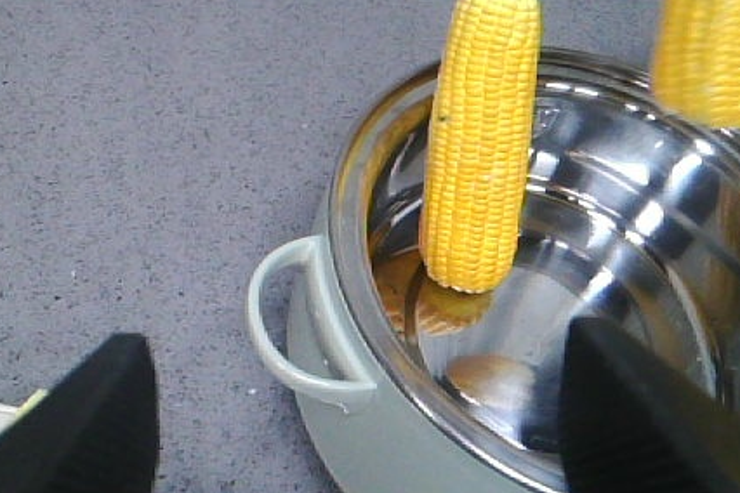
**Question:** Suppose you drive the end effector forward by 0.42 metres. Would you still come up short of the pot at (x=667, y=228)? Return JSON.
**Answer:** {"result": false}

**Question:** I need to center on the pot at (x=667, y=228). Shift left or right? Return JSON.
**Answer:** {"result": "right"}

